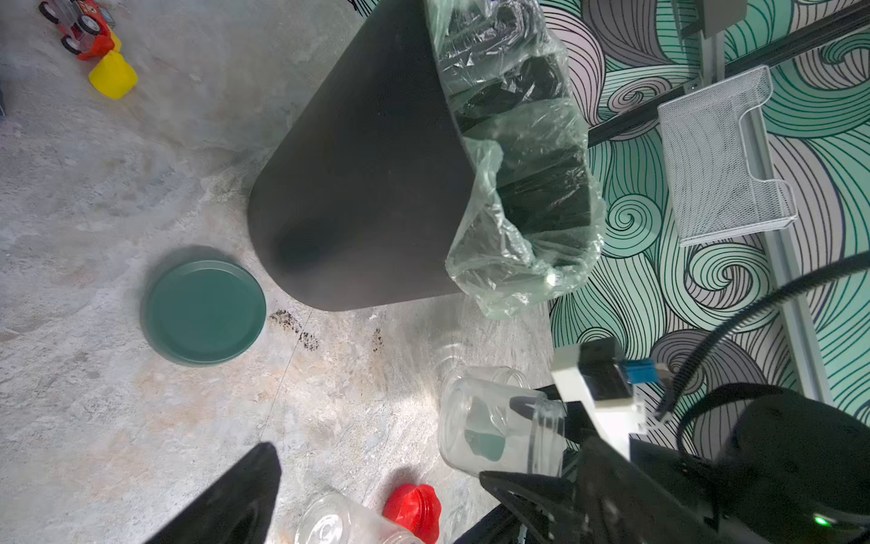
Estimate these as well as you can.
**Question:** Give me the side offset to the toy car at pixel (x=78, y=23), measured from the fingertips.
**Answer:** left 0.245 meters

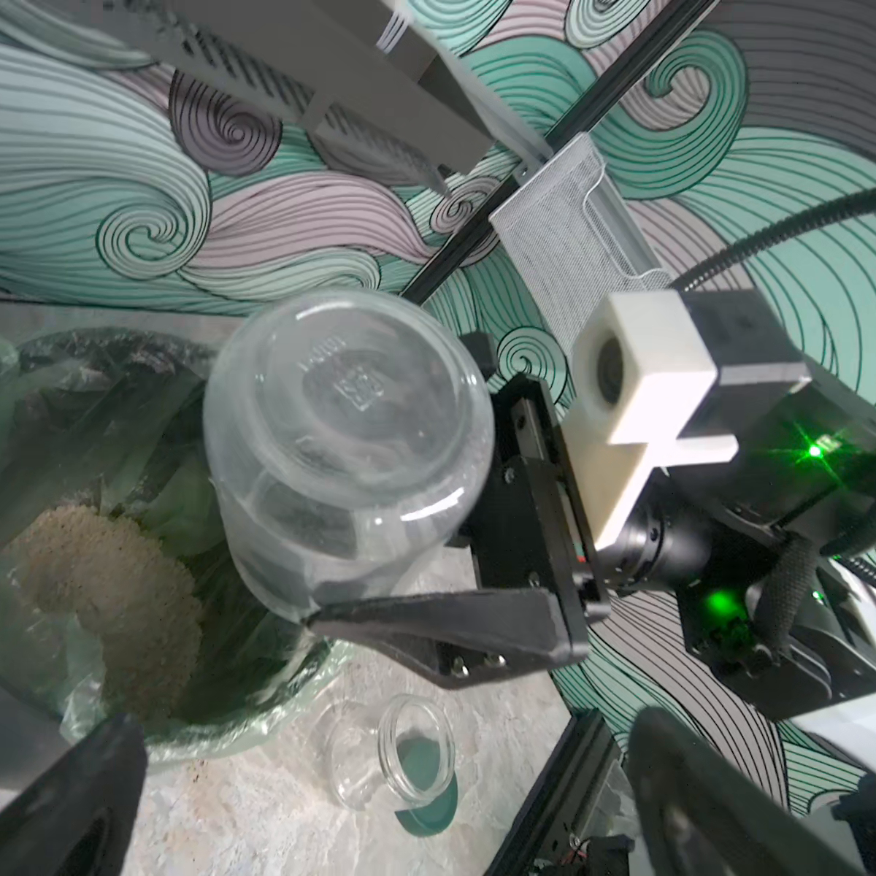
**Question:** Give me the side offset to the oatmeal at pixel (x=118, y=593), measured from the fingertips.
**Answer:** left 0.204 meters

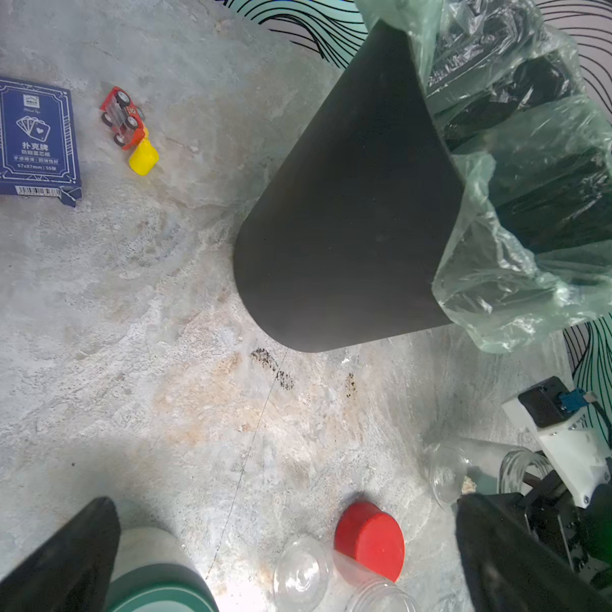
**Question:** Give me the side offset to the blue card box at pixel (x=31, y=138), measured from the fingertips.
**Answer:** left 0.208 meters

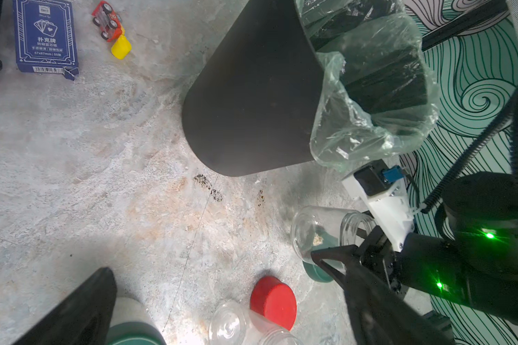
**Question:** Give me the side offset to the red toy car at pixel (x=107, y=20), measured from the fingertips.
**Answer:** left 0.170 meters

